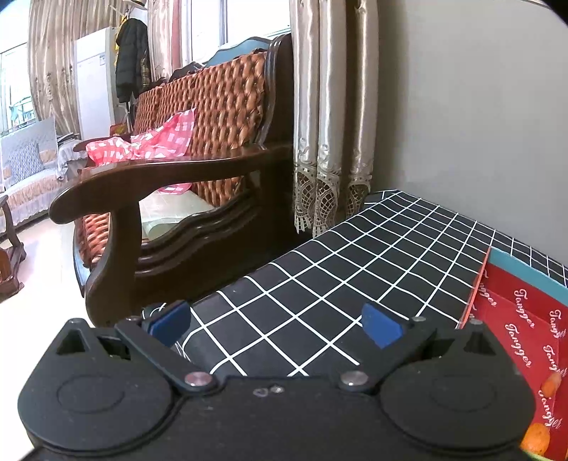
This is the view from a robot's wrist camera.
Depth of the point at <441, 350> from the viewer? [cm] 7.4
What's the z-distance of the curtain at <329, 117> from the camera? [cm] 48.8
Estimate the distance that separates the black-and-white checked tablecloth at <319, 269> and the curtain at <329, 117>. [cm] 33.6
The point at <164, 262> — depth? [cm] 56.5
